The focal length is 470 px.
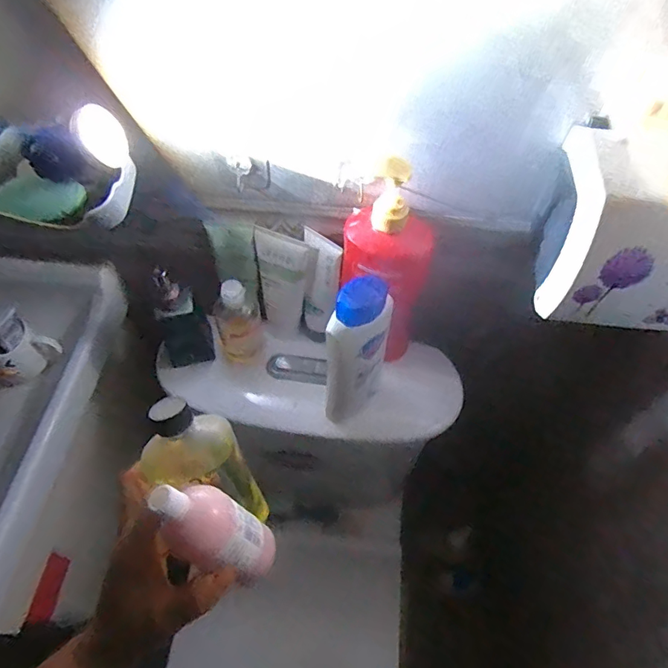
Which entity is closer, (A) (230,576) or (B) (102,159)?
(A) (230,576)

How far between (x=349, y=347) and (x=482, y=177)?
21.7cm

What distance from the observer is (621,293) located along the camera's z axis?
16.21 inches

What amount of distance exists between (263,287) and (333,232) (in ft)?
0.403

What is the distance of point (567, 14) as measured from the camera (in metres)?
0.355

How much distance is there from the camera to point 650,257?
383 millimetres

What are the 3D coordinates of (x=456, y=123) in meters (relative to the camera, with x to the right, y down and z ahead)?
(0.111, -0.191, 0.428)

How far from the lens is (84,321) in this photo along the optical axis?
0.642 m

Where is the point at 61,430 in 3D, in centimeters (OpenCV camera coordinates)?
(-34.0, 12.0, 57.6)

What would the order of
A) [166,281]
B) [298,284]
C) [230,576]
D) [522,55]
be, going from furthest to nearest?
[298,284] > [166,281] > [522,55] > [230,576]

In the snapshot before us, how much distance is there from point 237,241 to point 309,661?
2.109ft

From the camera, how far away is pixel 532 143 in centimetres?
43.6

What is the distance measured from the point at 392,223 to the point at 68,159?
30.8 cm

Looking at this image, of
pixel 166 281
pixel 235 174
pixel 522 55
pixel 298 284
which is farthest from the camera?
pixel 298 284

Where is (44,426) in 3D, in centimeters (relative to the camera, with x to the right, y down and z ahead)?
(-34.8, 11.1, 55.6)

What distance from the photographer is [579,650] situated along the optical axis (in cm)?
63.2

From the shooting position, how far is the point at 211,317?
61.2 centimetres

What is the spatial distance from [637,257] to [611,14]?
0.182 meters

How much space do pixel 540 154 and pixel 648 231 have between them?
12.6 centimetres

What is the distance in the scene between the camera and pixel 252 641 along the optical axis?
72.7 centimetres

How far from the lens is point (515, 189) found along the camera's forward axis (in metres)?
0.479

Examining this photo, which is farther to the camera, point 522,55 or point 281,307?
point 281,307

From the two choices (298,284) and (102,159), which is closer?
(102,159)
